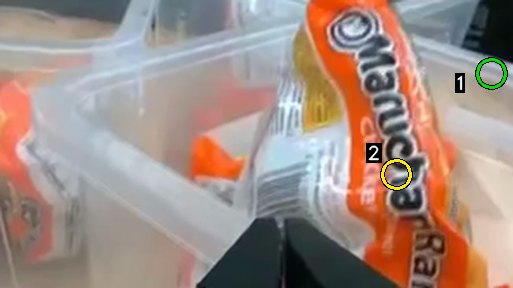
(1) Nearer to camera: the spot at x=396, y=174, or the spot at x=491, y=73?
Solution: The spot at x=396, y=174.
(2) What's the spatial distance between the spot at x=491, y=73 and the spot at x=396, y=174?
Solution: 15.1 cm.
